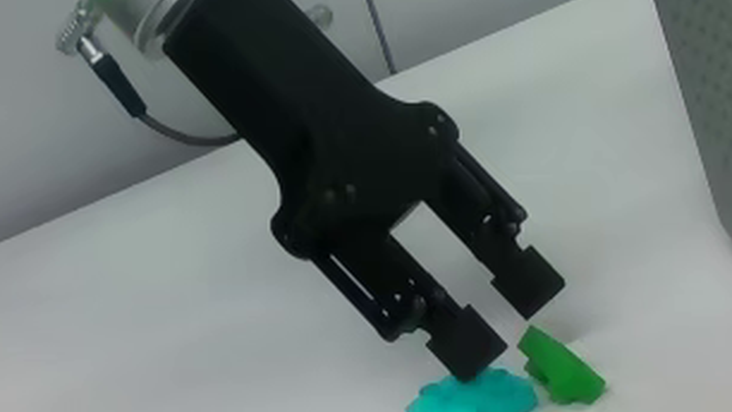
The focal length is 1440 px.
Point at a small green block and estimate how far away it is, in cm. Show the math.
Pixel: (568, 379)
Endpoints: (521, 339), (591, 401)
Size in the image = √((591 − 521)² + (401 − 339)²) = 94 px
True size ≈ 3.2 cm
Distance from the camera = focal length × true size / size in the image = 1440 × 3.2 / 94 = 49.0 cm
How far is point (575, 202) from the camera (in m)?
0.622
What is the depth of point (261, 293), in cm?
64.0
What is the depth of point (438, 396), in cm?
50.1
